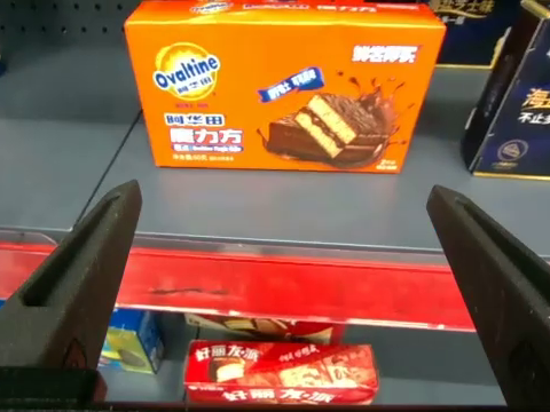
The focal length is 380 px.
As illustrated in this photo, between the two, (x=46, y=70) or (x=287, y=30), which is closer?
(x=287, y=30)

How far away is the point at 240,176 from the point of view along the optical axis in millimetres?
262

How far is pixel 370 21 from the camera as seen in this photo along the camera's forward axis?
199 millimetres

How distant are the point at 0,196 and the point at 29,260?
0.201 ft

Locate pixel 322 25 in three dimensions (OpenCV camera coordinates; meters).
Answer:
(0.025, -0.095, 0.198)

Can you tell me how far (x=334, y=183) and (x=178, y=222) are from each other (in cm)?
10.7

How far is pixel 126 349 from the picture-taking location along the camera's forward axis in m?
0.511

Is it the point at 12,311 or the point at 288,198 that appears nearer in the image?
the point at 12,311

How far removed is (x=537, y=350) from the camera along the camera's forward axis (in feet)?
0.249

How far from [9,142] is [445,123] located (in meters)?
0.355

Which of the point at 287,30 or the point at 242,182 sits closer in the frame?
the point at 287,30

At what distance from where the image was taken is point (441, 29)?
0.199 metres

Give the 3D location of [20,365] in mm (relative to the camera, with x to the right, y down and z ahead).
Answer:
(-42, 26, 60)

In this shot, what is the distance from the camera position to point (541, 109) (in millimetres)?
231

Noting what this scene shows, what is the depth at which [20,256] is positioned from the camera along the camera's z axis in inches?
8.64

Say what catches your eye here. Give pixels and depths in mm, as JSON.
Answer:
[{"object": "orange box", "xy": [279, 85], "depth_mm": 221}]

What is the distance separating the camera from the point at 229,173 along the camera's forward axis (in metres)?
0.265

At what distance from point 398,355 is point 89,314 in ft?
1.914
